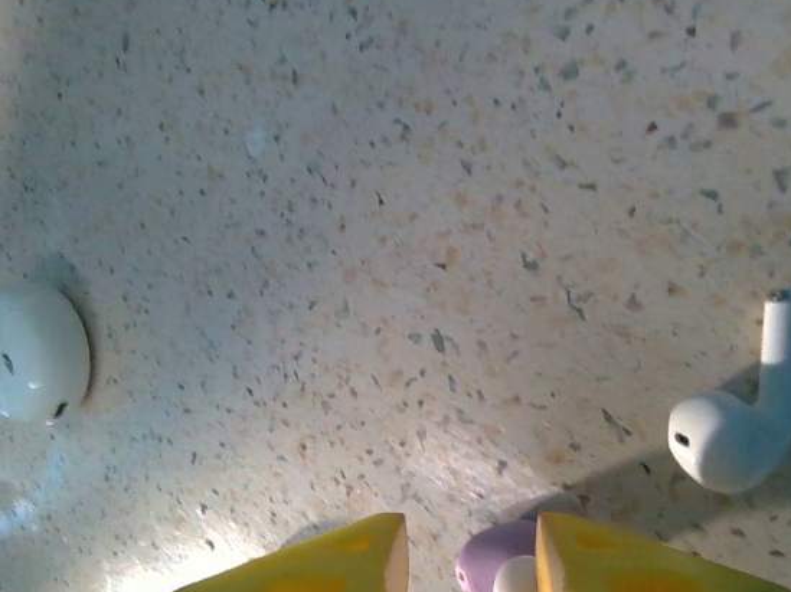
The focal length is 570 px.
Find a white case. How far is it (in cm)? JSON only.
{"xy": [36, 352], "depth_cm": 17.7}
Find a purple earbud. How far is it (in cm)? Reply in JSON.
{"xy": [483, 569], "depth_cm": 10.6}
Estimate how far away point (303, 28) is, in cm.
13.1
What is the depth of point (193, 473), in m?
0.170
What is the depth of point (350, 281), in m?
0.132
